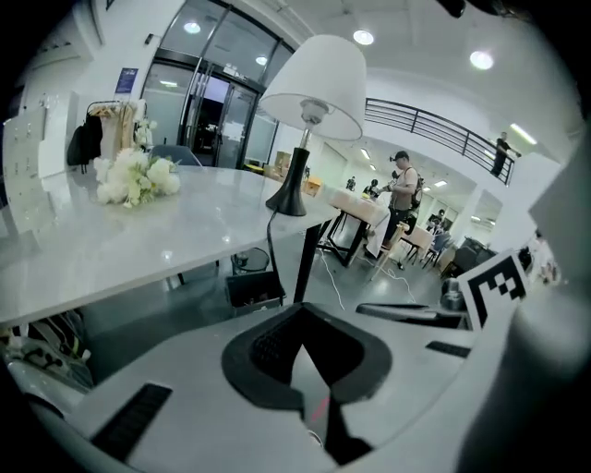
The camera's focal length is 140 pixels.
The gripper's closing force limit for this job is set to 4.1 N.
- What distance separates the point at column 276, row 145 from the point at column 278, row 252 (m)?
- 3.63 m
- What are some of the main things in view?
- There is a table lamp, a bunch of flowers, a glossy table, a clothes rack, glass doors, chairs and several people.
- Length of the straight line joining the point at column 219, row 149 and the person near column 402, row 189 (m)?
- 3.76 m
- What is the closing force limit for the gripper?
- 4.1 N
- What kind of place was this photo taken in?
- A large, bright indoor hall with a balcony
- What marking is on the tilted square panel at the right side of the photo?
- It has a blocky black-and-white pattern, like a fiducial marker.
